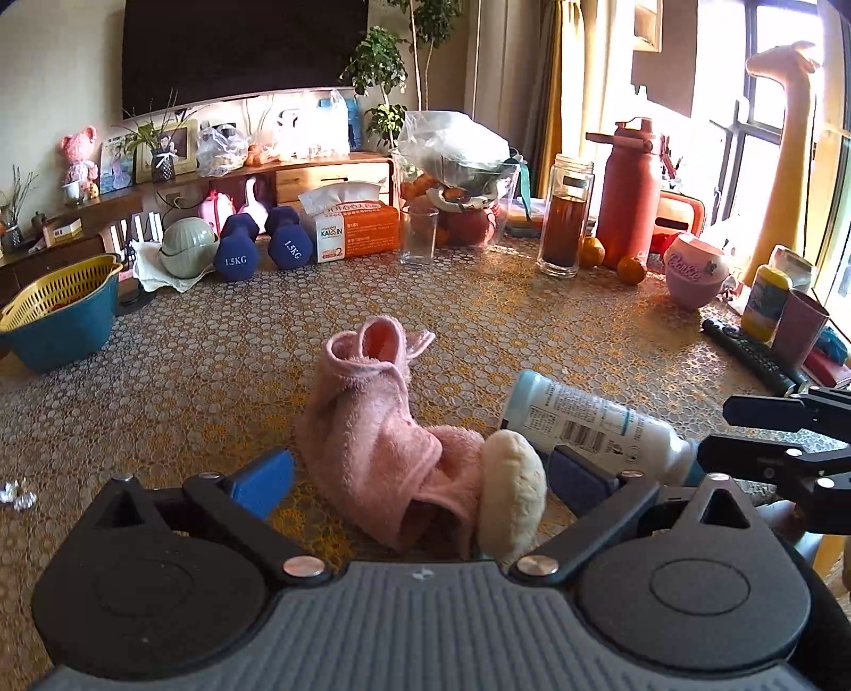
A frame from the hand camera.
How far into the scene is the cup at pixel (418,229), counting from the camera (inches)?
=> It's about 21.2 inches away.
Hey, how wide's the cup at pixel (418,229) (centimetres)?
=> About 5.0 centimetres across.
